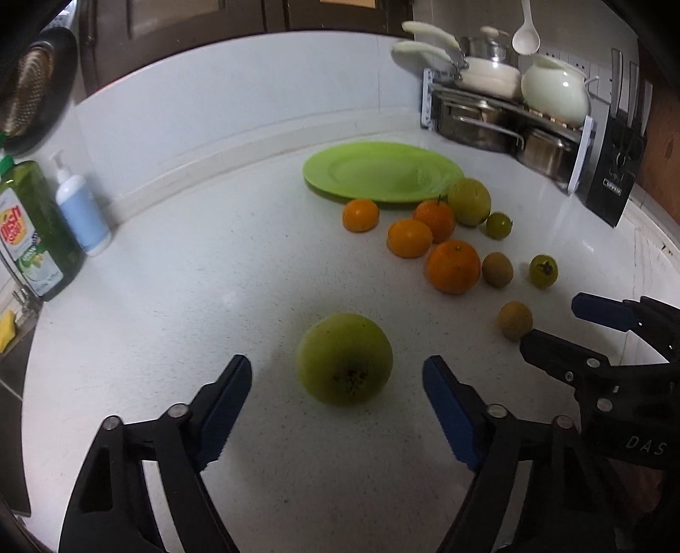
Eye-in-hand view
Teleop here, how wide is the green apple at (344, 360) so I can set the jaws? Looks like 4.6 cm.
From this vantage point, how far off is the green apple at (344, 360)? About 11.4 cm from the camera.
